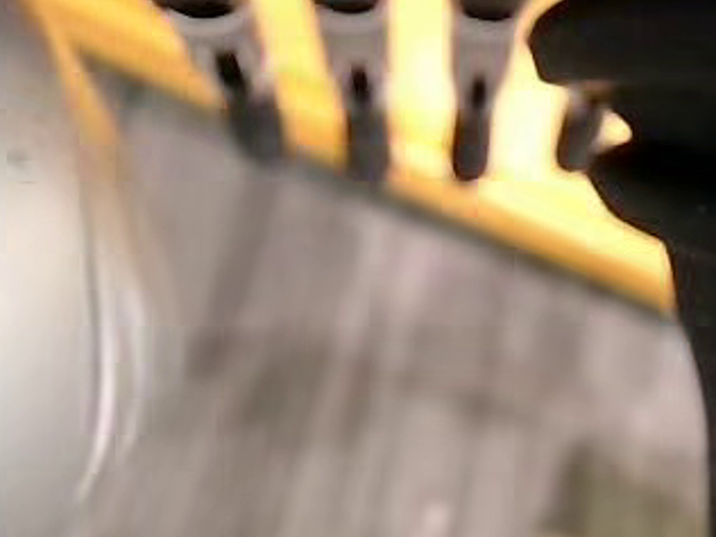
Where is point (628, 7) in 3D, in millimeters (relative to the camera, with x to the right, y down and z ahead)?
(23, -22, 58)

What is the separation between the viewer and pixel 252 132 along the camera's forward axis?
0.164 metres

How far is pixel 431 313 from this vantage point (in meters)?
0.592

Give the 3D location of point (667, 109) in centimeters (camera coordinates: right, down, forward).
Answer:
(2.8, -1.4, 6.3)

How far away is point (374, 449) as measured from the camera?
0.556m

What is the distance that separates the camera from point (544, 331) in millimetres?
625

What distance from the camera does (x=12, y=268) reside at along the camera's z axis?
0.090 meters

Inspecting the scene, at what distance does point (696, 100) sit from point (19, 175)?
0.264 feet

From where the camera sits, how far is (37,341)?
94mm

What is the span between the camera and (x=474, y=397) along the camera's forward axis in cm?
59.1

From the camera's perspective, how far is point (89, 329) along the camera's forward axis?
10.3 cm

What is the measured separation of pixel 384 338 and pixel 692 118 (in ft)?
1.704

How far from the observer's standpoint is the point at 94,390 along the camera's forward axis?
10.4 centimetres

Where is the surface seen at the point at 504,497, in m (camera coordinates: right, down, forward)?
(0.128, 0.200, 0.584)

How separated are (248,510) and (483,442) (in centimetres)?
20.8

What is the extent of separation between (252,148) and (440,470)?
0.456 metres
